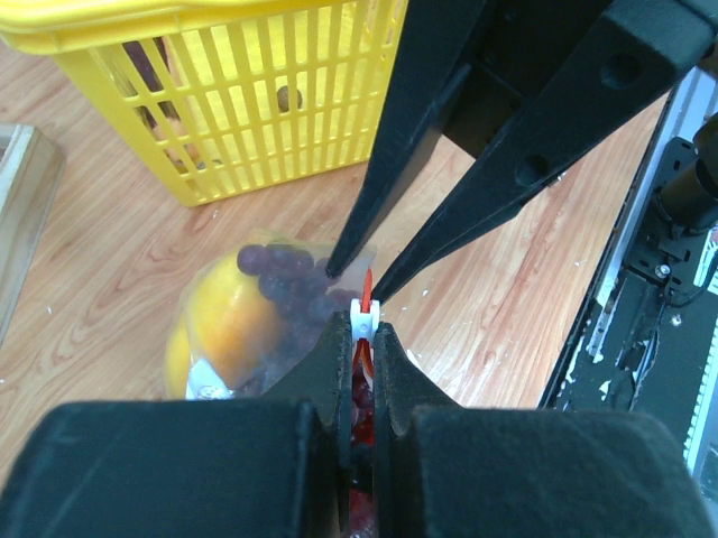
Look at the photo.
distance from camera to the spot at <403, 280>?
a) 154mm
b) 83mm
a
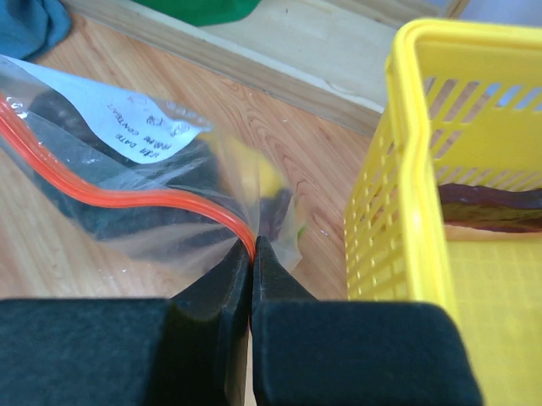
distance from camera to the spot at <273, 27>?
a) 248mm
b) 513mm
b
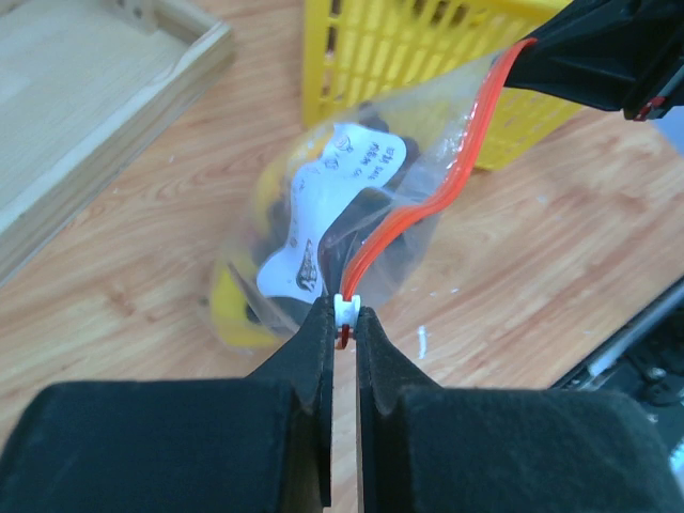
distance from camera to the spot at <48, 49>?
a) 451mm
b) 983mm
a
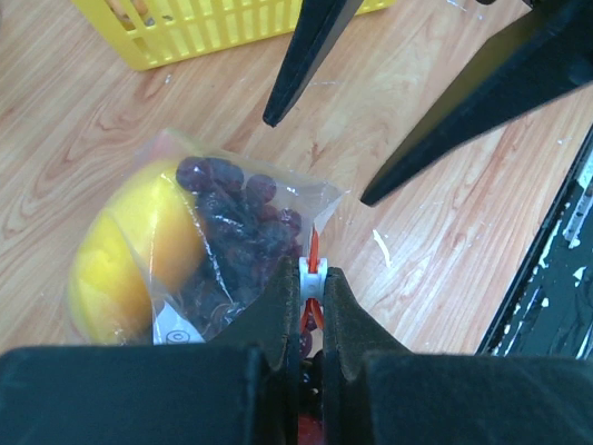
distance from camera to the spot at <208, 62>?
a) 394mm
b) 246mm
a
